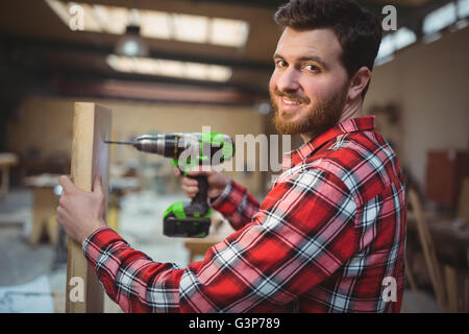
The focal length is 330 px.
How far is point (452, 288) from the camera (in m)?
1.60
